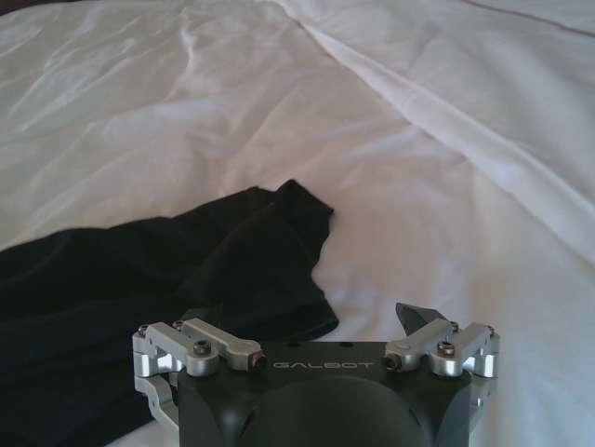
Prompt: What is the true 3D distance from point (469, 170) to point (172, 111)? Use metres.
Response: About 0.365 m.

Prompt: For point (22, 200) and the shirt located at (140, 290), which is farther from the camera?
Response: Point (22, 200).

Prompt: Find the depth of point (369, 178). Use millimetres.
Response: About 339 mm.

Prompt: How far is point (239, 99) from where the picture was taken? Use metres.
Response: About 0.480 m.

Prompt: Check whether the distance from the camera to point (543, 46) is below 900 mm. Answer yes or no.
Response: Yes.

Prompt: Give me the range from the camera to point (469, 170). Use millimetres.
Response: About 326 mm.

